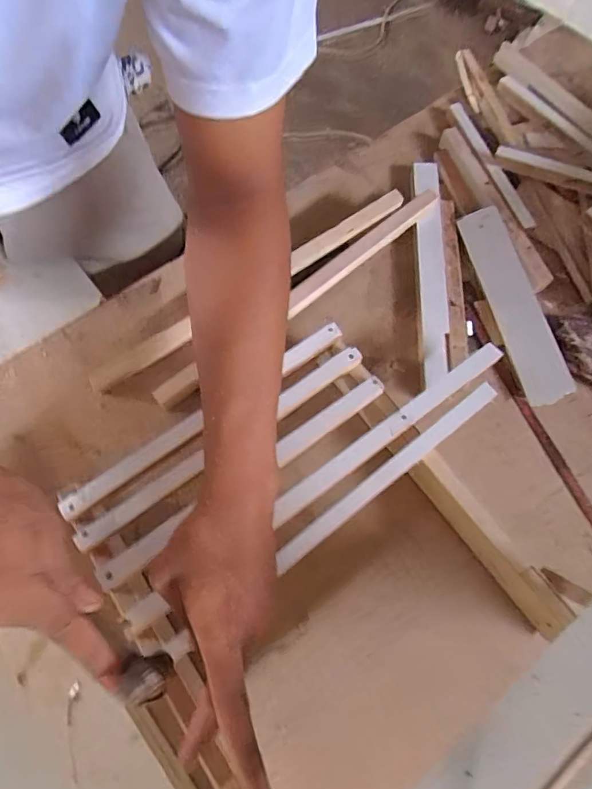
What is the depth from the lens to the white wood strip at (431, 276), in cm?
53.2
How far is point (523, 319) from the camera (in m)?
0.512
